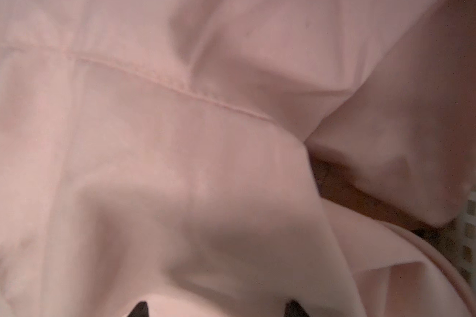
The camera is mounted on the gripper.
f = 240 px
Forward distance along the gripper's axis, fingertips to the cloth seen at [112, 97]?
0.022 meters
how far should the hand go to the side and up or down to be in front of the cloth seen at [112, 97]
0.036 meters left, then 0.072 meters up
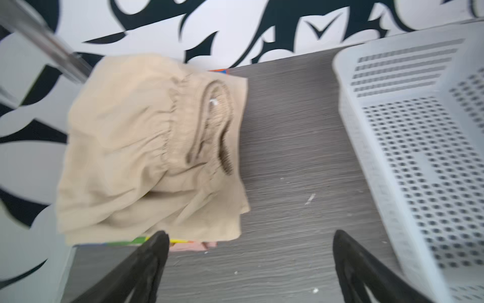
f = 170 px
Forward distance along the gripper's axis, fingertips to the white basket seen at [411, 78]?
0.286 meters
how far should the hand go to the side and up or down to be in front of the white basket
0.324 meters right, then 0.049 meters up
